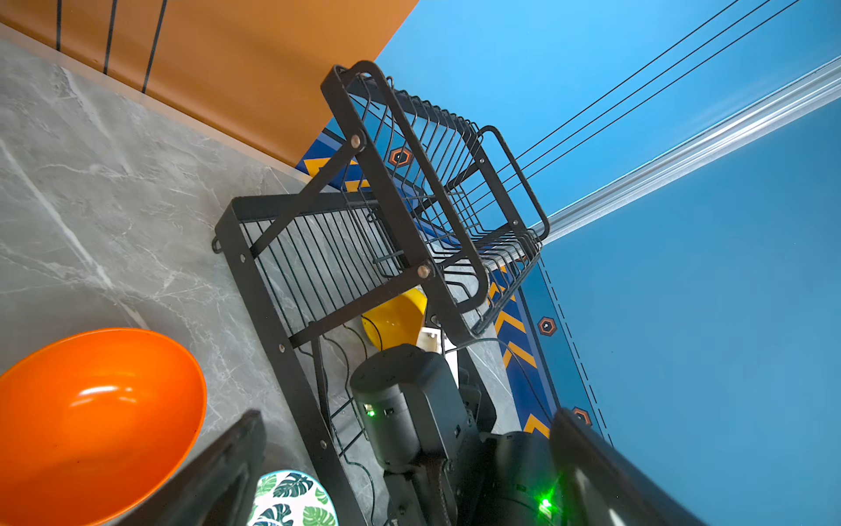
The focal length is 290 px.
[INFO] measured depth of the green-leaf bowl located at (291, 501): 0.273m.
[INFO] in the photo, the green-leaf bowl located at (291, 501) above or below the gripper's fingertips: Below.
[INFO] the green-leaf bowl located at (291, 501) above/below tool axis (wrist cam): Down by 0.223m.
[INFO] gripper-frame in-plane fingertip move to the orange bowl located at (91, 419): Left by 0.239m / down by 0.111m.
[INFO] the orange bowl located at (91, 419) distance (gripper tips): 0.276m.
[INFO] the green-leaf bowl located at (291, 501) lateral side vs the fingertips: Left.
